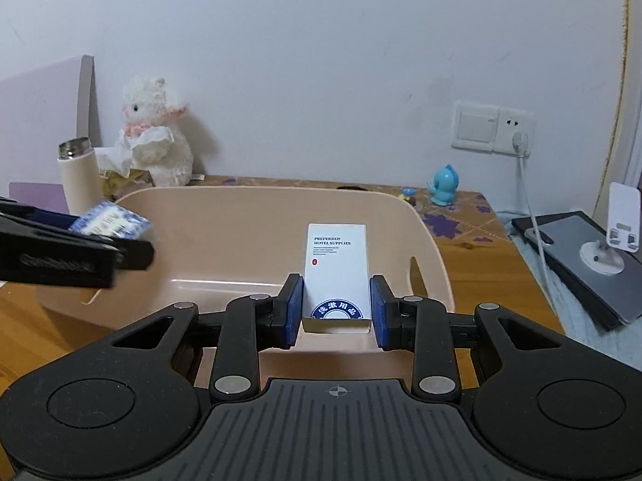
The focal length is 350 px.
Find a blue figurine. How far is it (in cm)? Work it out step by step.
Location: (444, 186)
Endpoints: (430, 196), (458, 177)
Apparent span = √((458 - 430)² + (196 - 177)²) = 34 px
True span ≈ 6.0 cm
Depth = focal length · true span / apparent span = 350 · 6.0 / 34 = 61.8 cm
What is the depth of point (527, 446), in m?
0.04
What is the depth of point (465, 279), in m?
0.40
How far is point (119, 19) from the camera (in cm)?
54.8
